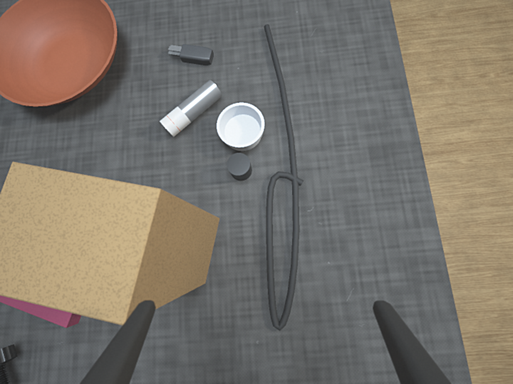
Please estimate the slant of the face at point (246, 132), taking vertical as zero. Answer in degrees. 90
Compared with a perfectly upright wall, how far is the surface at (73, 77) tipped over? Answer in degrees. 90
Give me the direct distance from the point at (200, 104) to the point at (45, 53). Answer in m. 0.22
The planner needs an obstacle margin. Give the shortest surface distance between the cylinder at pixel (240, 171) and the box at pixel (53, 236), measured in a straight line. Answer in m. 0.04
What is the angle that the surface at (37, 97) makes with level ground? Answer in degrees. 43
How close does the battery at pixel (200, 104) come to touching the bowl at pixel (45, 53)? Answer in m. 0.08
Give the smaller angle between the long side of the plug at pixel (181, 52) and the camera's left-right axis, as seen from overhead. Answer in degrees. 12
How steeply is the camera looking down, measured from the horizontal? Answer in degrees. 78
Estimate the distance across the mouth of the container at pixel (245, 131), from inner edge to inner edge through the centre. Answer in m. 0.04
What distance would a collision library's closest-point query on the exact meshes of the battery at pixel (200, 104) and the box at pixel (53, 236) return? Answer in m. 0.08
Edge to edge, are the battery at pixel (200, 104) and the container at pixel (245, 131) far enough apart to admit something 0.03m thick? No
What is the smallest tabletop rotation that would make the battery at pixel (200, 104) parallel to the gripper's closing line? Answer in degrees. 42
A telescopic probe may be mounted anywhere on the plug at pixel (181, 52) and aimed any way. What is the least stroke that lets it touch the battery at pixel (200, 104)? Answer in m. 0.03
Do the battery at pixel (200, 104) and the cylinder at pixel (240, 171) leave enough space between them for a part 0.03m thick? Yes
